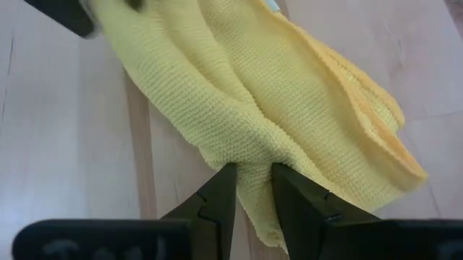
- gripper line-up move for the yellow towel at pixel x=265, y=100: right by 0.006 metres / up by 0.029 metres
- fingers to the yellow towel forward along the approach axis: 0.019 metres
